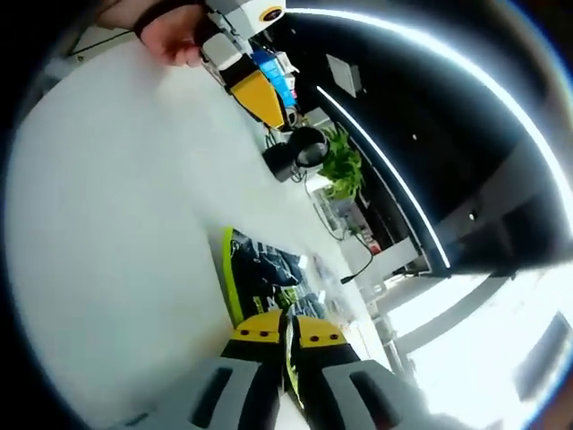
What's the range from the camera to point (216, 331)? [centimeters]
7.6 cm
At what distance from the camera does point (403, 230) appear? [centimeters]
481.2 cm
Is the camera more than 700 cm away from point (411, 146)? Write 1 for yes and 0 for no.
0
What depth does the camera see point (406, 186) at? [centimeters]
349.3 cm
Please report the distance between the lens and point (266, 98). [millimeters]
115 mm
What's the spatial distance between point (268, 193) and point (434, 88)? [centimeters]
267.4 cm
